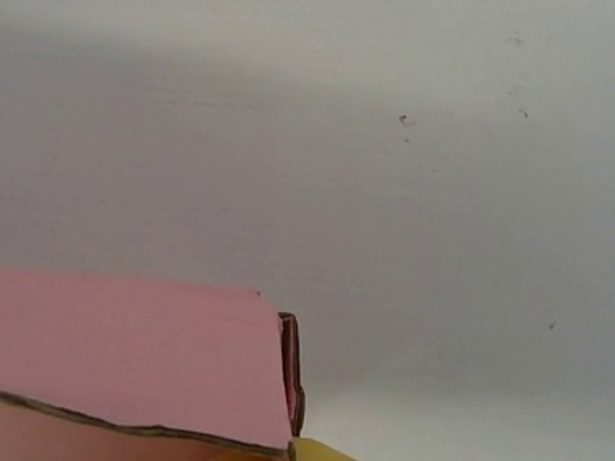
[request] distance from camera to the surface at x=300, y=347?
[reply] 197 mm
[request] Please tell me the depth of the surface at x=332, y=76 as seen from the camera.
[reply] 219 mm
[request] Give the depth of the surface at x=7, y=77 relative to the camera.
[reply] 201 mm
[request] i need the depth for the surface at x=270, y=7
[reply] 221 mm
